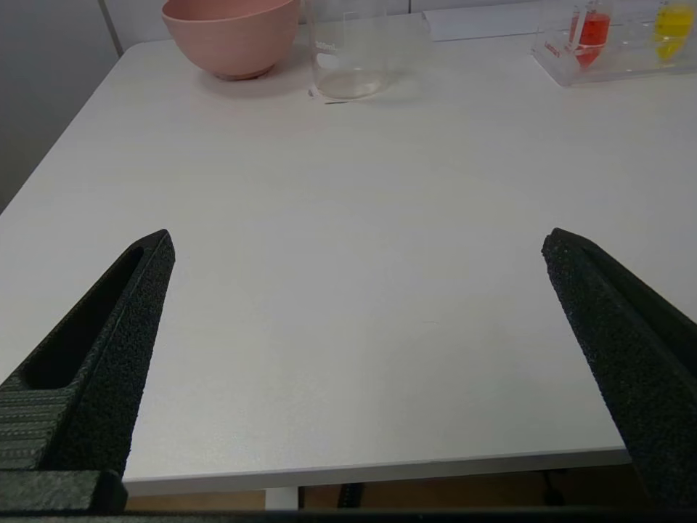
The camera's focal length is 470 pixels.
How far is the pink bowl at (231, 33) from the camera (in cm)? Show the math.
Actual size ≈ 12.1 cm
Opposite edges: (174, 39), (292, 39)
Size in the image = 292 - 174 = 118 px
Distance = focal length · actual size / size in the image = 470 · 12.1 / 118 = 48.2 cm
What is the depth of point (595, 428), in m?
0.21
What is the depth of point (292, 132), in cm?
42.2
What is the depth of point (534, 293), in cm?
27.0
